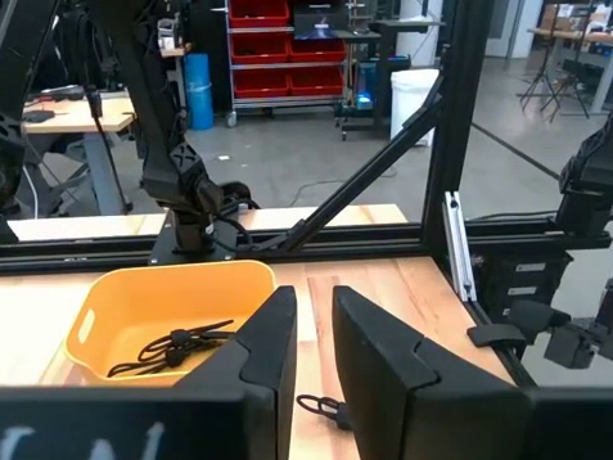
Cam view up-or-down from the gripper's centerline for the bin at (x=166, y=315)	down
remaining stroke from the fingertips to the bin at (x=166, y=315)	13.8 inches
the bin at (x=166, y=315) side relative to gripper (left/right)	left
